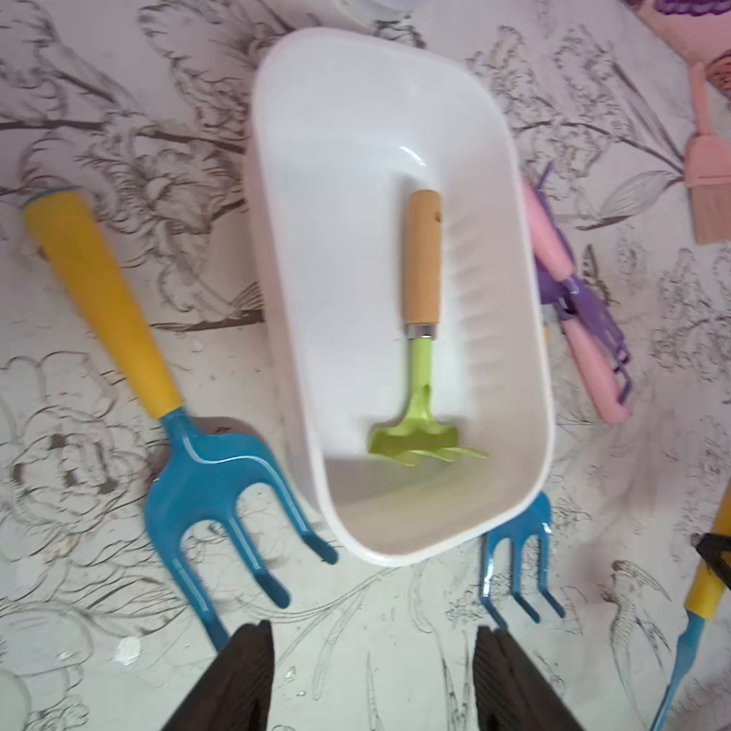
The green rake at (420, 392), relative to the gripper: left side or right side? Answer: right
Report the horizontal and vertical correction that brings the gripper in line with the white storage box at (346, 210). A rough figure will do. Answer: left 19 millimetres and up 57 millimetres
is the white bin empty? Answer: no, there's a tool in it.
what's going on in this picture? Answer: a white plastic bin with a small green rake in it sits on a white surface with a floral line pattern, surrounded by other small hand tools, with dark gripper fingers at the bottom edge.
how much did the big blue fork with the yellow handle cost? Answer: i can't tell its price from a photo.
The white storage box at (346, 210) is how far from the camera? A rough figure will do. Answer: about 283 millimetres
